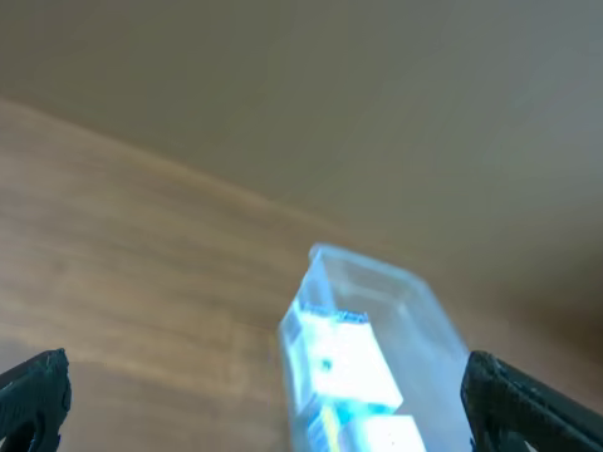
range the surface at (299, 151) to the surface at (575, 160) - 44 cm
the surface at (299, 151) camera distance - 62 cm
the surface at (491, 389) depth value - 9 cm
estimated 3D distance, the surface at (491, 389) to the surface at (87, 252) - 38 cm
